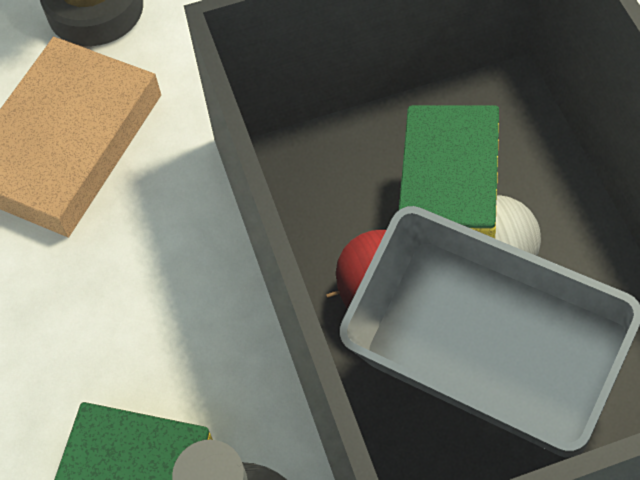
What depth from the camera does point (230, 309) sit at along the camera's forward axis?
2.581ft

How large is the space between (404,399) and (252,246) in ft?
0.573

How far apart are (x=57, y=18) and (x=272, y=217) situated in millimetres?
380

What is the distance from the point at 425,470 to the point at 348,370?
94mm

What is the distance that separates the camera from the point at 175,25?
92.6 centimetres

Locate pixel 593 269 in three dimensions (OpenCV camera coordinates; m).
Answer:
(0.215, 0.023, 0.788)

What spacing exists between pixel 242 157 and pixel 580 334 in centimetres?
25.6

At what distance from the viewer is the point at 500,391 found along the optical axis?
2.227 feet

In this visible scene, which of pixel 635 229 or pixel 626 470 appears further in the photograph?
pixel 635 229

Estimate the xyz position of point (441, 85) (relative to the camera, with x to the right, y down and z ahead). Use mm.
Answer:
(106, -135, 878)

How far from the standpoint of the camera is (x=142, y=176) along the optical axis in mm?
849

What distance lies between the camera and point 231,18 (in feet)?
2.381

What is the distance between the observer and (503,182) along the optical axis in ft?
2.720

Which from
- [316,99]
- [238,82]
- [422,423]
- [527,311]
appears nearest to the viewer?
[527,311]

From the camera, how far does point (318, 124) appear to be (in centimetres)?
86.4

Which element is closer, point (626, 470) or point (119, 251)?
point (626, 470)

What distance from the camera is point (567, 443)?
1.926ft
